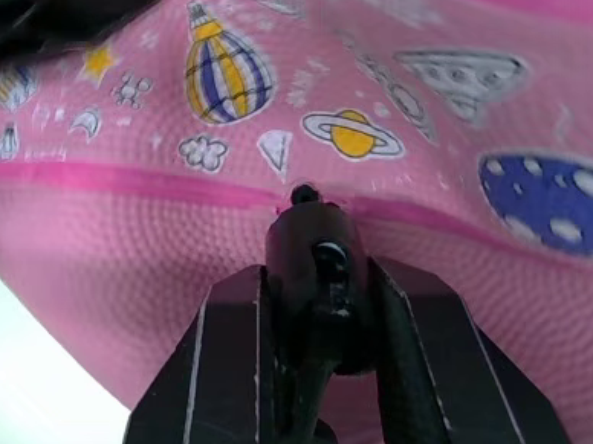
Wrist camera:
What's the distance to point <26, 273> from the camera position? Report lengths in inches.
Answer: Around 5.1in.
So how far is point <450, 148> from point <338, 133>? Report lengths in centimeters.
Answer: Roughly 2.4cm in a straight line.
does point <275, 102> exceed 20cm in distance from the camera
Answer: no
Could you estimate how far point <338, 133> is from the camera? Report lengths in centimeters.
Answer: Roughly 11.6cm from the viewpoint.
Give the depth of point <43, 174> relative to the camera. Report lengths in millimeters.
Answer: About 124mm.
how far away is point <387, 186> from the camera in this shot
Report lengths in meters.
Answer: Looks like 0.113m.
